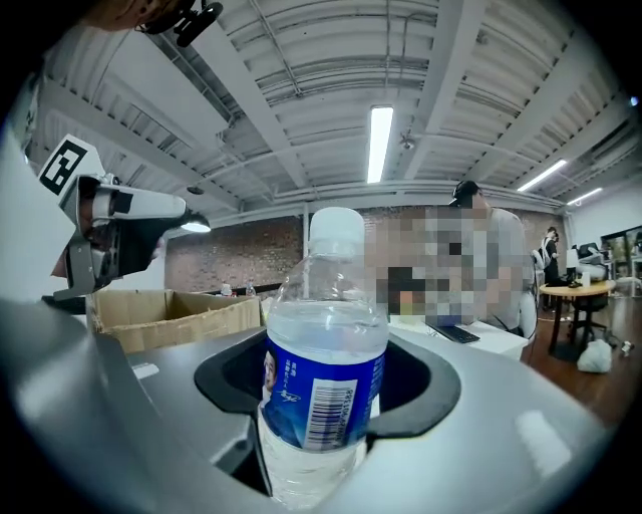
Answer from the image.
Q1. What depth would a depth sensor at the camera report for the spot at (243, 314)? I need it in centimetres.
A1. 26 centimeters

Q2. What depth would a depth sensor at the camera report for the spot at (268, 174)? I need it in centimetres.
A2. 255 centimeters

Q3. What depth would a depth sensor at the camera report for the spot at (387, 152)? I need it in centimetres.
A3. 206 centimeters

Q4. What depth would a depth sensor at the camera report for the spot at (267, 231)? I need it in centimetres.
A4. 328 centimeters

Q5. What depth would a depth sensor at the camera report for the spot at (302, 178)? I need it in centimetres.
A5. 250 centimeters

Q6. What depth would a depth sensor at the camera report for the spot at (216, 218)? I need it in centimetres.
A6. 363 centimeters

